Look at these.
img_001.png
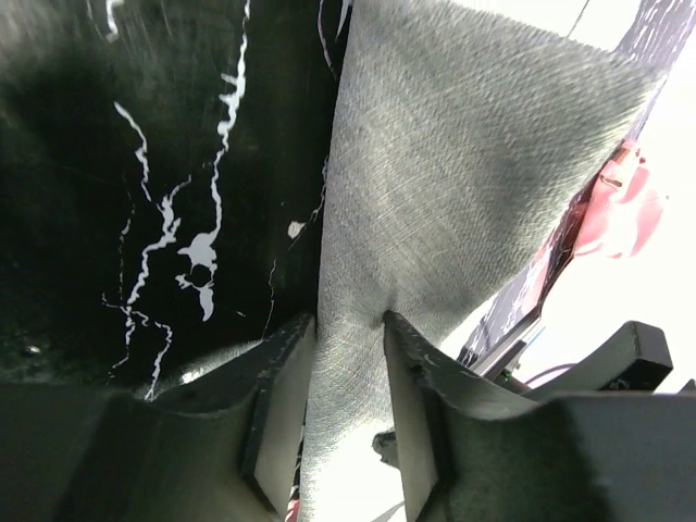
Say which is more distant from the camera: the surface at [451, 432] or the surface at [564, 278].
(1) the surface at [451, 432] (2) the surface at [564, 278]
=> (2) the surface at [564, 278]
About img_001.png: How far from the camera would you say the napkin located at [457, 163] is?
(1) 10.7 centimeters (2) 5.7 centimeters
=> (1) 10.7 centimeters
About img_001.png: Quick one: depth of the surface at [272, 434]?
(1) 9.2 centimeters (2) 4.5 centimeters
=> (1) 9.2 centimeters
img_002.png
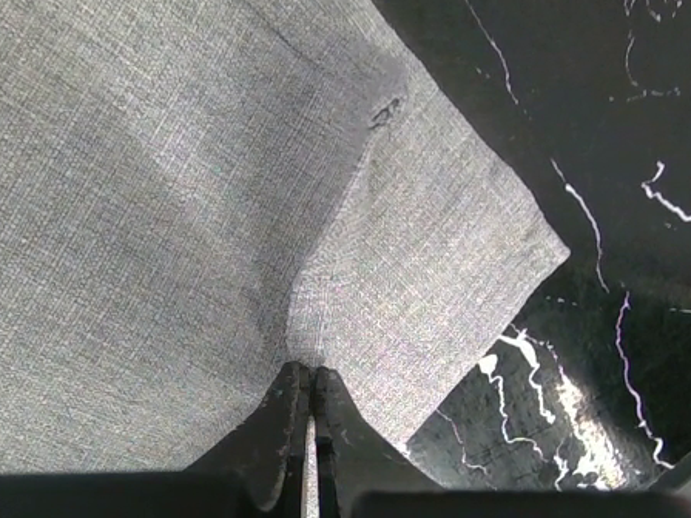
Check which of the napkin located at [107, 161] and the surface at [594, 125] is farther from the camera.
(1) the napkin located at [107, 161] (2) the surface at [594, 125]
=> (2) the surface at [594, 125]
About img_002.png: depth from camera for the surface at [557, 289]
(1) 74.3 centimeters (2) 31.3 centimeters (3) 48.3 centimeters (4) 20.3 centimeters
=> (4) 20.3 centimeters
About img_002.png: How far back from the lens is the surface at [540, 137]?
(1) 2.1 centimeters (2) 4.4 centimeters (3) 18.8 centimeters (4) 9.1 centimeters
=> (3) 18.8 centimeters
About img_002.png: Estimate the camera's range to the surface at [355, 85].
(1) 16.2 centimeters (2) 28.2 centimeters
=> (1) 16.2 centimeters
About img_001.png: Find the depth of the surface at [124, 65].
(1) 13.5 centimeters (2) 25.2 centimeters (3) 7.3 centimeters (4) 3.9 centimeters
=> (3) 7.3 centimeters
